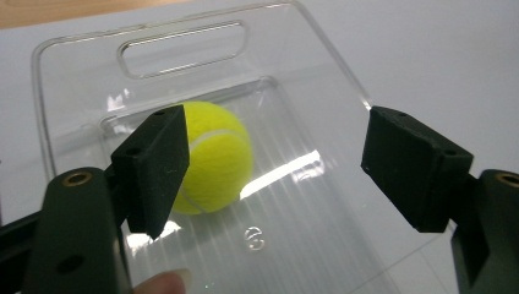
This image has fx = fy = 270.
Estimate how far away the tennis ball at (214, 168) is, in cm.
15.3
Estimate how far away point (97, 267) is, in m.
0.049
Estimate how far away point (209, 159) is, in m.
0.138
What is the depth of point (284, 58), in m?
0.256
